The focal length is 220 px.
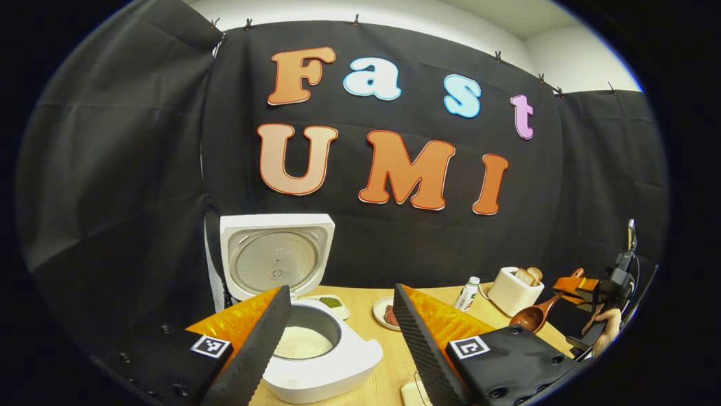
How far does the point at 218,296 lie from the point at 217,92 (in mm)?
1246

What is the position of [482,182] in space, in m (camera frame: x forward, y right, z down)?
(0.871, 0.549, -0.101)

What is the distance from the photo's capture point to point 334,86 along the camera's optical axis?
765 millimetres

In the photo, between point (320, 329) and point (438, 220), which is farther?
point (438, 220)

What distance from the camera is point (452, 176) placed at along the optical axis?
0.860m

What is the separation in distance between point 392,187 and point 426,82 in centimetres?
54.1

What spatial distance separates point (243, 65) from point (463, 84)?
101.0cm

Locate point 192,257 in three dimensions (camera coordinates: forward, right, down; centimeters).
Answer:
(74.9, -75.2, 28.7)

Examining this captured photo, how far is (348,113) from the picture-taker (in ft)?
2.598

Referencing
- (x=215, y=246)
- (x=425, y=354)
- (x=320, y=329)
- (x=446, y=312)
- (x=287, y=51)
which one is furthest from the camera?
(x=215, y=246)

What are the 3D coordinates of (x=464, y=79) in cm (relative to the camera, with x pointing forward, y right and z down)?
(77.0, 48.9, -63.1)

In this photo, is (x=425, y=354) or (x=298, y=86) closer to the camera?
(x=425, y=354)

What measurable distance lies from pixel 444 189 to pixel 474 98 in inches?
19.92

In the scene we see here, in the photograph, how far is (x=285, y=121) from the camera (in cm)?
78.8

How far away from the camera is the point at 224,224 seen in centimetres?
34.0

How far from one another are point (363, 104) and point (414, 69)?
0.313 meters

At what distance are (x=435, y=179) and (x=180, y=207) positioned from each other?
3.493 ft

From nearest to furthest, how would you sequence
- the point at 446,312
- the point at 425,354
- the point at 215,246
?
the point at 425,354 → the point at 446,312 → the point at 215,246

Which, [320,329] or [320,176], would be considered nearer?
[320,329]

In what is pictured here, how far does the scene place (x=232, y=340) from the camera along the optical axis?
0.229ft

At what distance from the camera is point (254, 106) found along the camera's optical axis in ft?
2.513

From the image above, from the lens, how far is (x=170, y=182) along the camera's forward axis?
23.72 inches

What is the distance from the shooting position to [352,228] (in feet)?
2.926
